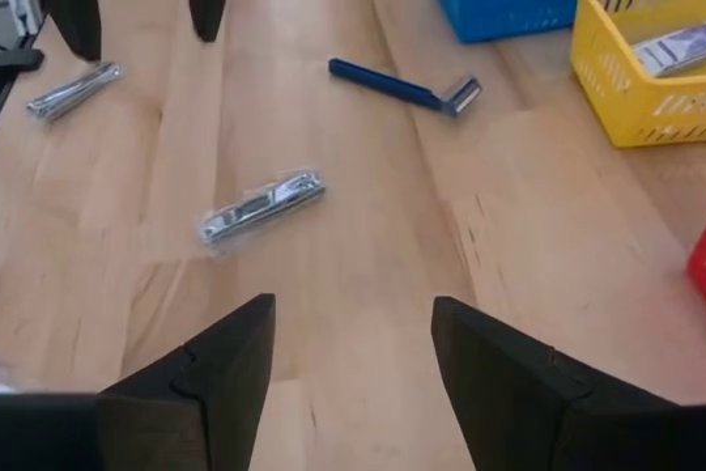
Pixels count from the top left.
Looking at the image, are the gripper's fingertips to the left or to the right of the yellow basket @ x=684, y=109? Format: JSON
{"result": "left"}

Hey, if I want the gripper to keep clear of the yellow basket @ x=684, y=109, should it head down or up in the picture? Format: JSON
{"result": "down"}

